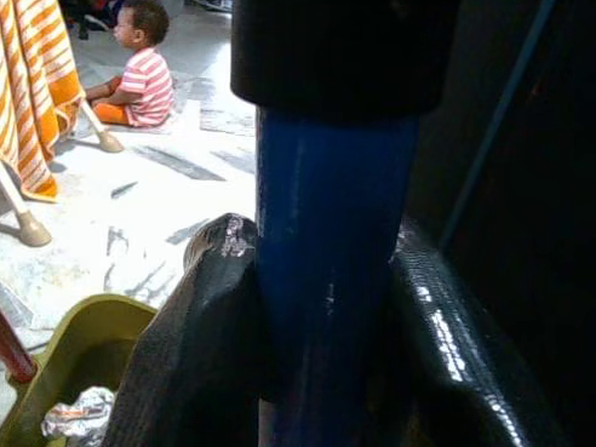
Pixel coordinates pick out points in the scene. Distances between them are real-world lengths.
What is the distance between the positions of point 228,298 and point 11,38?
1330 millimetres

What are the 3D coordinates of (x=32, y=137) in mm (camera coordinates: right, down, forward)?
(-703, -227, 1241)

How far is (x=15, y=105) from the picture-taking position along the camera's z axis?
1.17 meters

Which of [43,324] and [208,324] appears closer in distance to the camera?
[208,324]

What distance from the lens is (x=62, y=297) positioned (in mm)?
1094

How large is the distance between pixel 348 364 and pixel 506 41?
1.573 ft

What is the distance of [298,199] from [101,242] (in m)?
1.31

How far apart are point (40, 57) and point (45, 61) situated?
0.059 ft

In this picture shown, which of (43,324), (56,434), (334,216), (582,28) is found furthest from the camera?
(43,324)

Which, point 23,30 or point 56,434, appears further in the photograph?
point 23,30

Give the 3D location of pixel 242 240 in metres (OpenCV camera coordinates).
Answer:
(-0.009, 0.003, 0.076)

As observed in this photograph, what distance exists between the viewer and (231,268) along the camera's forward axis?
70 millimetres

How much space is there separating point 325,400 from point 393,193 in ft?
0.12

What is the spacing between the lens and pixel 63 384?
603 mm

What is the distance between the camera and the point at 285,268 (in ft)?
0.21

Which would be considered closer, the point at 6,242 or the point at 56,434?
the point at 56,434

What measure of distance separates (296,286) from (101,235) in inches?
52.44

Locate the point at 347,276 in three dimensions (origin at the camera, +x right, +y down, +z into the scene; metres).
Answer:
(0.006, 0.007, 0.064)

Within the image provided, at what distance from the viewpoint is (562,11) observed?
45.3 cm

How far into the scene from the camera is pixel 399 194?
0.204 feet

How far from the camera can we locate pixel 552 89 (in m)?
0.49

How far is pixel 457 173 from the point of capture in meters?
0.56

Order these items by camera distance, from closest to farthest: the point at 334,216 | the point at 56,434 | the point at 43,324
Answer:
the point at 334,216 < the point at 56,434 < the point at 43,324
